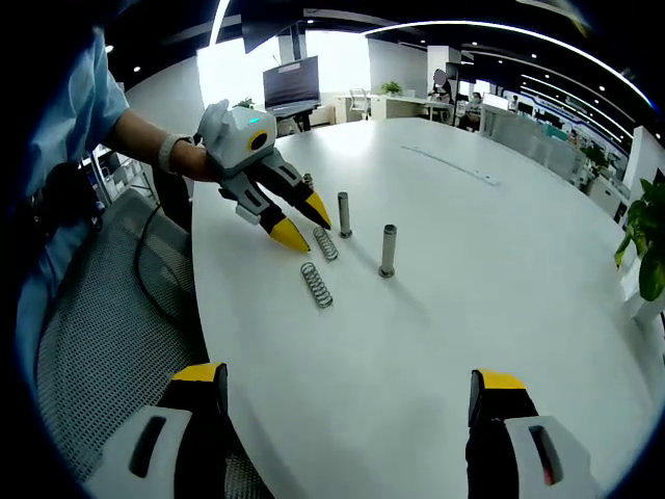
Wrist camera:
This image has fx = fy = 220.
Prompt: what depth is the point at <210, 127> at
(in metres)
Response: 0.151 m

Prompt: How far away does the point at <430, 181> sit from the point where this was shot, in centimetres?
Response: 38.7 cm

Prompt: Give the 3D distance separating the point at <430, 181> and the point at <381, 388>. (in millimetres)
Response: 379 mm

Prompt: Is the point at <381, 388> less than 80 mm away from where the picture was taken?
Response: no

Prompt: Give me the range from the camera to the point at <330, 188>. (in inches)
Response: 14.8 in

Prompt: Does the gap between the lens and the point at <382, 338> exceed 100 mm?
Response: yes

